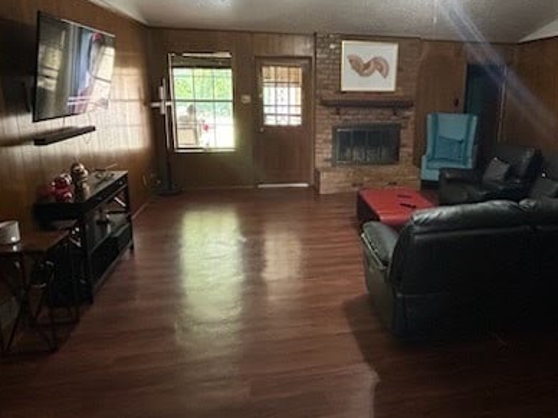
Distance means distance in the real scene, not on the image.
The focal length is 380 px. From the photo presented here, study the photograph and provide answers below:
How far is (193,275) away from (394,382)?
183cm

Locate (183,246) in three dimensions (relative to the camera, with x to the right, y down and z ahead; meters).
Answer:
(-0.87, 0.32, 3.90)

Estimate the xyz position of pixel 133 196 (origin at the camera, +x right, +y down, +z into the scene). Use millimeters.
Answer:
(-1642, -190, 4779)

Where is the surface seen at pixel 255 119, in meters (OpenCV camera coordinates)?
(-0.32, -1.34, 5.68)

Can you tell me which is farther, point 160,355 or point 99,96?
point 99,96

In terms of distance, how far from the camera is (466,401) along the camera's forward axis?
1922mm

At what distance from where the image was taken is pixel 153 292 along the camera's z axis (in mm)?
3126

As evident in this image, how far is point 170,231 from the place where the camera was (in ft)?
14.1

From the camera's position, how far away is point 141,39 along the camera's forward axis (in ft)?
16.6

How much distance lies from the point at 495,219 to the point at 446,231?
281 mm

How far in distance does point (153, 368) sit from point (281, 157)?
396 centimetres

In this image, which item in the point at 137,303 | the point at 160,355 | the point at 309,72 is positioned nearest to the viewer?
the point at 160,355

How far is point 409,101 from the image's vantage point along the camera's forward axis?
5484mm

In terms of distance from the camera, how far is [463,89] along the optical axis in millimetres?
5715

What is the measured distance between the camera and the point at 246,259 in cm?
356

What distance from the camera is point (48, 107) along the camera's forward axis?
8.57 ft

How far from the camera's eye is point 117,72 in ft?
13.6

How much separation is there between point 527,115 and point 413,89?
1.93 meters

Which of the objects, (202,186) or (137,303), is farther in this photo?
(202,186)

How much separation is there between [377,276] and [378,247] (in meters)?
0.18

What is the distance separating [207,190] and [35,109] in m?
3.47

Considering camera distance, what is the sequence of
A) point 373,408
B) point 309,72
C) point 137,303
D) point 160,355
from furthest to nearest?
point 309,72 > point 137,303 > point 160,355 > point 373,408

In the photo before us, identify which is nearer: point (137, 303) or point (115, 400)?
point (115, 400)
